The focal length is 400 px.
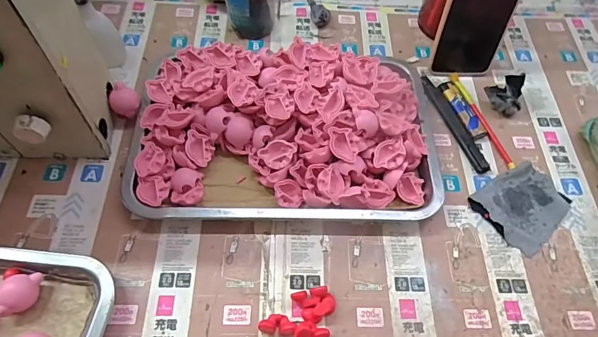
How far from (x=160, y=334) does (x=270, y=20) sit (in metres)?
0.382

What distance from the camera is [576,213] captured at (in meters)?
0.410

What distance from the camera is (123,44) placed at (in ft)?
1.536

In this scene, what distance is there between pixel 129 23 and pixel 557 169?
0.536 metres

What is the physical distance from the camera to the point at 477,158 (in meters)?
0.428

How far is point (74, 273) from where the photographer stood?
341 mm

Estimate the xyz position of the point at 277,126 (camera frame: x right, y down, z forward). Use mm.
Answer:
(-22, -43, 408)

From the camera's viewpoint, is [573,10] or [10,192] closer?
[10,192]

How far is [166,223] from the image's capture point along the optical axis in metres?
0.377

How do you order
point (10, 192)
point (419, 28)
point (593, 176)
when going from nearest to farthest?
point (10, 192), point (593, 176), point (419, 28)

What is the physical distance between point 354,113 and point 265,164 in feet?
0.333

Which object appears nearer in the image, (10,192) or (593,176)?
(10,192)

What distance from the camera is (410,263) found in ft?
1.233

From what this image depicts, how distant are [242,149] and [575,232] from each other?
346 millimetres

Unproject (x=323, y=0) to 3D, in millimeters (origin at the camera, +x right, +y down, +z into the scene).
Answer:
(33, -232, 549)

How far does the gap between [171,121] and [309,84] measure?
5.73 inches

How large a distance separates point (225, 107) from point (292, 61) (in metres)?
0.085

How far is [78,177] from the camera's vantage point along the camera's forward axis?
15.62 inches

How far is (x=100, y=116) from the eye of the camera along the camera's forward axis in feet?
1.286

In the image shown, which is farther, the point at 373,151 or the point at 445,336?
the point at 373,151

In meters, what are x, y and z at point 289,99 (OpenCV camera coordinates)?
(-0.009, -0.069, 0.398)

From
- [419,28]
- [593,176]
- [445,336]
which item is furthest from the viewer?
[419,28]

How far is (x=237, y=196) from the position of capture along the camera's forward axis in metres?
0.400
